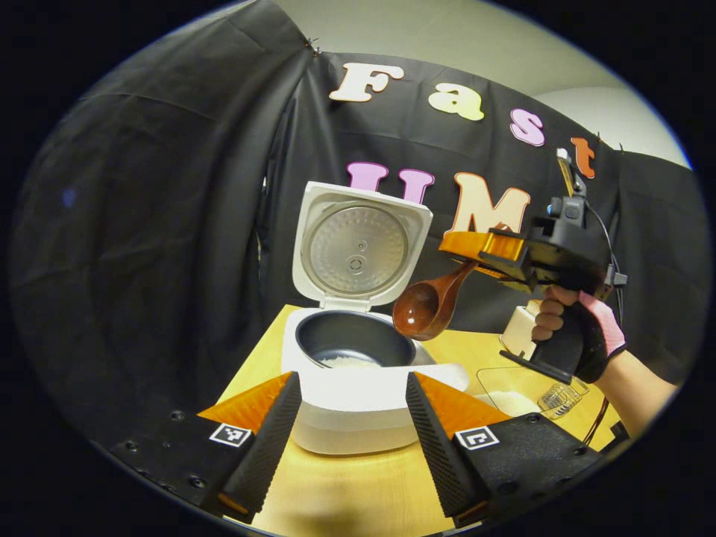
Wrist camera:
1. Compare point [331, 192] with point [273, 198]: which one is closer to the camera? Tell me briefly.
Looks like point [331, 192].
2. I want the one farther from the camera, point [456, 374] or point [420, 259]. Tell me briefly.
point [420, 259]
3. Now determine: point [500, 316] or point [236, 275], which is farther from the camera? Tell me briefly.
Point [500, 316].
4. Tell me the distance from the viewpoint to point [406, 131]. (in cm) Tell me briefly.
Estimated at 69.5 cm.
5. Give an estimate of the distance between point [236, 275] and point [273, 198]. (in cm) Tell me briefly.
Looks like 30.8 cm.
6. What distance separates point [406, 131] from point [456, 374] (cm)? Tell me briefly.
I get 82.4 cm.
